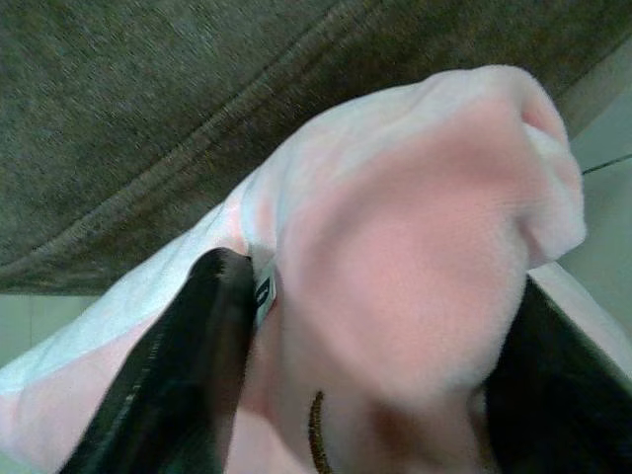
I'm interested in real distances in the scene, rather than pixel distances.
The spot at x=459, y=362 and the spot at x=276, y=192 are 5.7 centimeters apart.
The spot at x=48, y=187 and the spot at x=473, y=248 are 14.3 centimeters apart.
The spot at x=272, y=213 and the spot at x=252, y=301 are 2.2 centimeters apart.
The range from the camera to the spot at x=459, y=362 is 6.0 centimeters.
